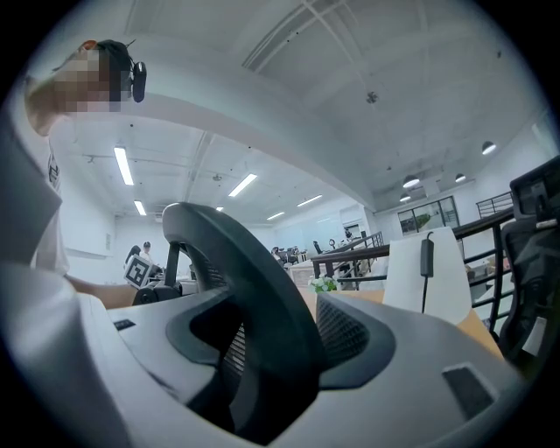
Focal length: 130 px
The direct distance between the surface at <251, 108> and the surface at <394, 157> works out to 4.75 m.
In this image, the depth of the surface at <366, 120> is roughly 2.20 m.
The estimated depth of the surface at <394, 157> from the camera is 3.28 m.
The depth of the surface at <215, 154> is 2.76 m.
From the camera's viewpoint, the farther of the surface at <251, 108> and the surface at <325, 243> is the surface at <325, 243>.
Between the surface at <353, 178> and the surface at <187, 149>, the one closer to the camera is the surface at <187, 149>.
